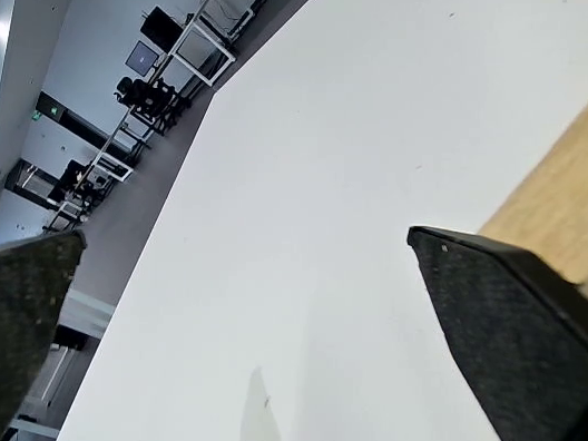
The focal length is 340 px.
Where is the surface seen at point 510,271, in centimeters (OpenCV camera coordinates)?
(3.9, 0.9, 6.4)

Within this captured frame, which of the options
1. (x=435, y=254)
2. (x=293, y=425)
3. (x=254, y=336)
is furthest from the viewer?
(x=254, y=336)

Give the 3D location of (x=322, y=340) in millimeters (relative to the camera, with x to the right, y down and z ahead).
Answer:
(13, 56, 158)

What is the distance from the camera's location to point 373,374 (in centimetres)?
13.0

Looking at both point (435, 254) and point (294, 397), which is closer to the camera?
point (435, 254)

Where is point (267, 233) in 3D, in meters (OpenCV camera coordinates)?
(-0.020, 0.010, 0.252)

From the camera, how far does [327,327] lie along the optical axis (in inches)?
6.28

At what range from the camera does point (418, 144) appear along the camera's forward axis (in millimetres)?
190

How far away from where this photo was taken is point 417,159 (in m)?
0.184

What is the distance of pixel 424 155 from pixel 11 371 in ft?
0.602

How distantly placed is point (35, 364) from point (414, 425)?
0.110 meters

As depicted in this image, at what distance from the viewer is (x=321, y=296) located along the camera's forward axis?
0.573ft

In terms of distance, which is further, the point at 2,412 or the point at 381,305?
the point at 381,305

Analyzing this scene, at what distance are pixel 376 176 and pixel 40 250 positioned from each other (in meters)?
0.168

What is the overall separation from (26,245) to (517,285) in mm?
98

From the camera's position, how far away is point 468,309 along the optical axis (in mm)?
75

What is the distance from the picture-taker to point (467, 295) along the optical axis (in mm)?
75

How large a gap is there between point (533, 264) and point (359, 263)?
10.7 centimetres

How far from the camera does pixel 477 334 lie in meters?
0.073

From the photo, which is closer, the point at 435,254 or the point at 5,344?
the point at 5,344

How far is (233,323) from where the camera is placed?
0.221 metres

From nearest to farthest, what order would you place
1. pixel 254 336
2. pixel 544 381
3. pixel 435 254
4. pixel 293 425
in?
pixel 544 381 → pixel 435 254 → pixel 293 425 → pixel 254 336
